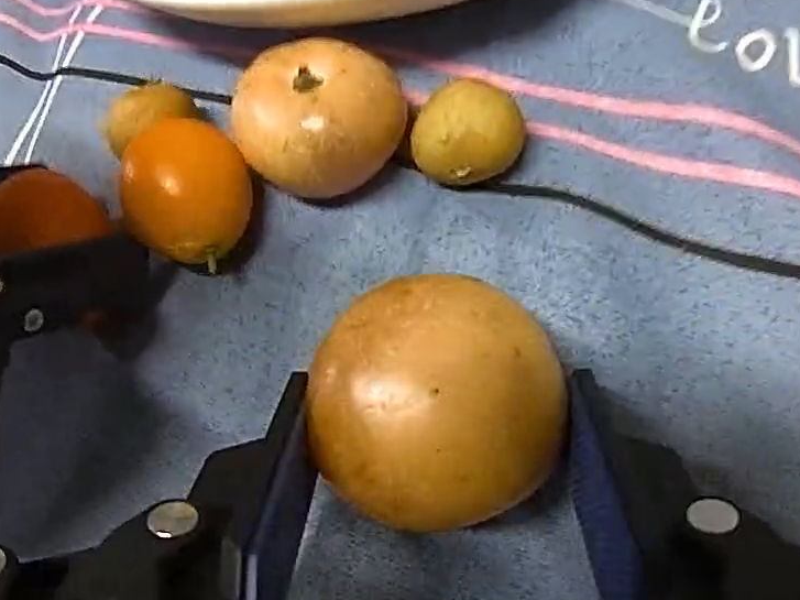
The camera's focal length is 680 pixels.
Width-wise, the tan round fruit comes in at 4.3 centimeters.
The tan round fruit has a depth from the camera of 10.0 centimeters.
